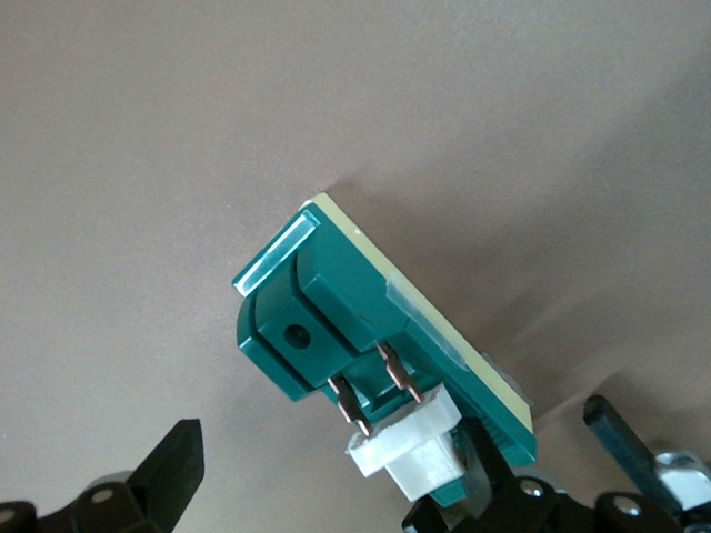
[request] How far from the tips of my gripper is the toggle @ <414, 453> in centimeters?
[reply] About 4.0 centimeters straight-line.
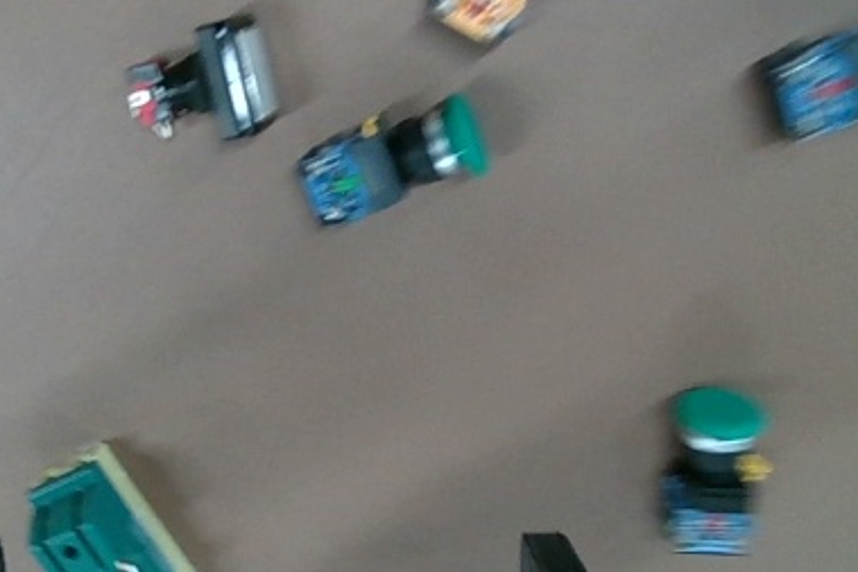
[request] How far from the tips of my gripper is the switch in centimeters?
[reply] About 31.3 centimeters straight-line.
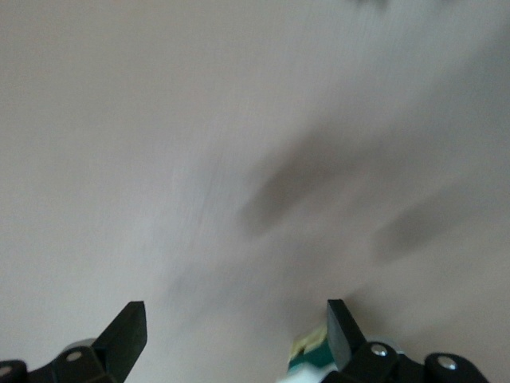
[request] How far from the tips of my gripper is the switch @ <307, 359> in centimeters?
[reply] About 6.3 centimeters straight-line.
